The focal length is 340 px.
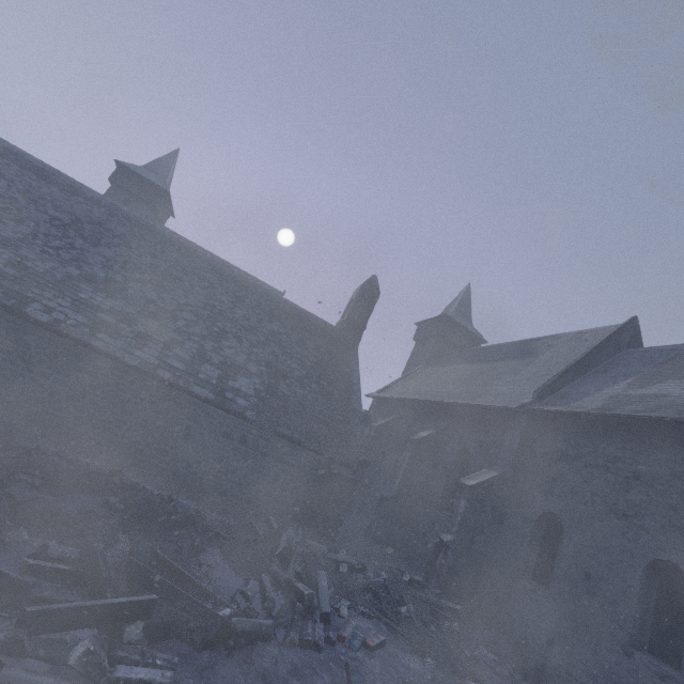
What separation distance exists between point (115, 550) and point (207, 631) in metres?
1.97

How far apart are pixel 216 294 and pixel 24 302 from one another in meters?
6.78

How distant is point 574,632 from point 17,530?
11677 mm

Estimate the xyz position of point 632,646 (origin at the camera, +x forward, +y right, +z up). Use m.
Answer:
(7.44, 6.31, -6.62)

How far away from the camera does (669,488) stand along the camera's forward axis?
8109 mm

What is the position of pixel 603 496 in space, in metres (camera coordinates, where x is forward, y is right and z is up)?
(9.24, 7.06, -4.17)

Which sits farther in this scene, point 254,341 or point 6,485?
point 254,341

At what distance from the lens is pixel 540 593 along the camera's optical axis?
9422 millimetres

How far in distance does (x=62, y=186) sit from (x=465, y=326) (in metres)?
25.9

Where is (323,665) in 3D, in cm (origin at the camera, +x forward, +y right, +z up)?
(568, -31, -537)

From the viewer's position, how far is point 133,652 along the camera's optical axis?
13.6 feet

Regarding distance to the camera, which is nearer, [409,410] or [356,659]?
[356,659]

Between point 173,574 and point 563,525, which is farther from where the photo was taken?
point 563,525

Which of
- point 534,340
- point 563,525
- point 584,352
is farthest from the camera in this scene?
point 534,340

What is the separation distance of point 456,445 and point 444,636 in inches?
281

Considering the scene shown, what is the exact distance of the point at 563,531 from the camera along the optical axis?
9.67 metres

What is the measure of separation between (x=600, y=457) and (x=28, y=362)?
54.4 ft

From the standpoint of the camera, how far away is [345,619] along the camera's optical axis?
299 inches

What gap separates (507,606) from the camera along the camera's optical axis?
32.9 feet

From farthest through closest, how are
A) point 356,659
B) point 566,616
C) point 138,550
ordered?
point 566,616 > point 356,659 > point 138,550

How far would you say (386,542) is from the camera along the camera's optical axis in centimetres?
1455

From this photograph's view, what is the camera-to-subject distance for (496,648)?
30.9 feet

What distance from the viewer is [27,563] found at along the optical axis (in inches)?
160
